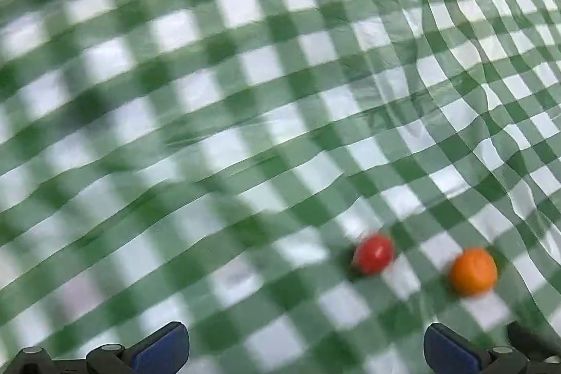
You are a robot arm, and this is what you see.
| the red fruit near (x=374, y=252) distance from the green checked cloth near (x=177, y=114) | 200 mm. |
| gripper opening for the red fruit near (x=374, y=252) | 32 mm. |
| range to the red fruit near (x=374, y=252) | 262 mm. |
